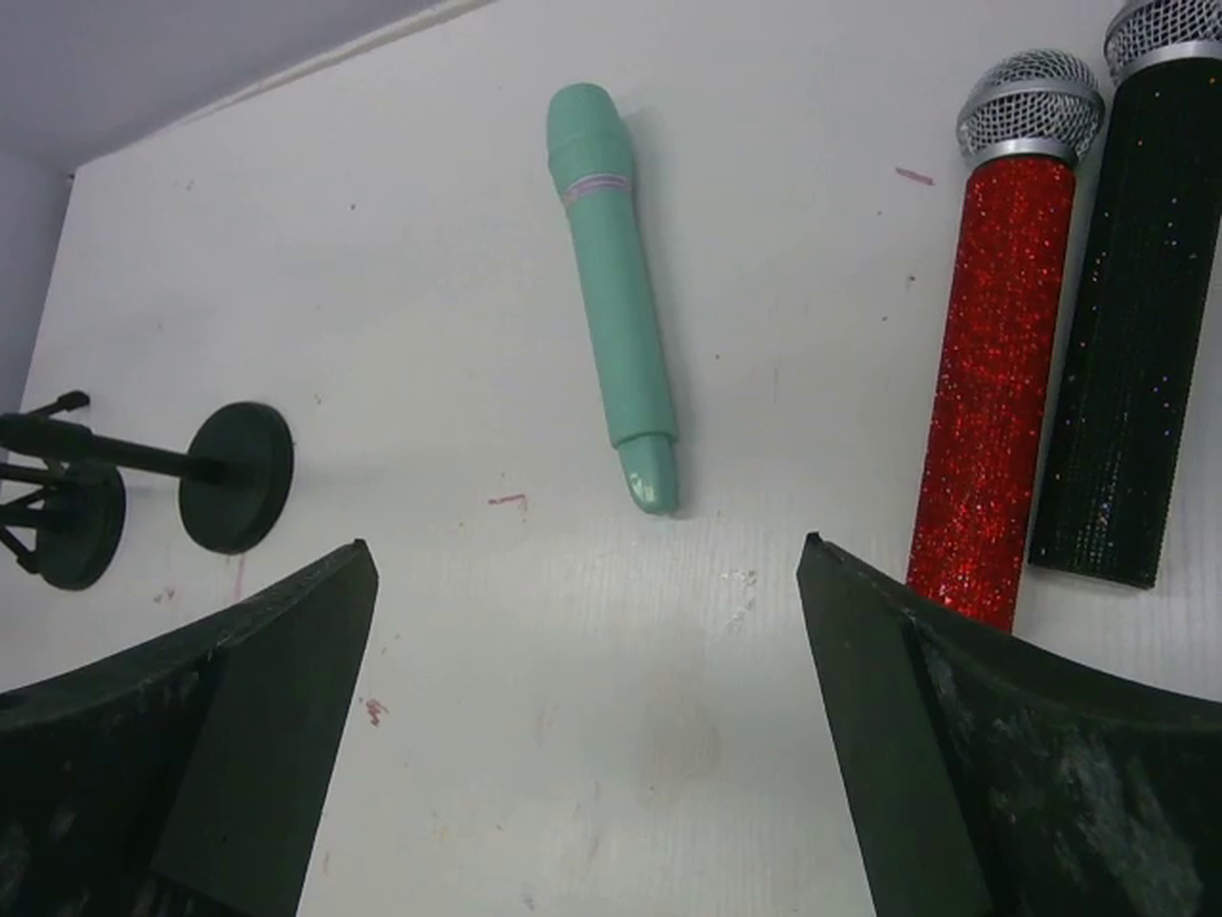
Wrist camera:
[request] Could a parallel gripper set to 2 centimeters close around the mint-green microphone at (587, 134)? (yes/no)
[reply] no
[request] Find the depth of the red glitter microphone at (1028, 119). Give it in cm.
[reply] 27.7 centimeters
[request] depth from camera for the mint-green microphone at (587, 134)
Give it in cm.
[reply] 38.8 centimeters
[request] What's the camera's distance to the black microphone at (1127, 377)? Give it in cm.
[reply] 25.2 centimeters
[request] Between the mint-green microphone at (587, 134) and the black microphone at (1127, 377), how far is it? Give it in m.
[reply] 0.272 meters
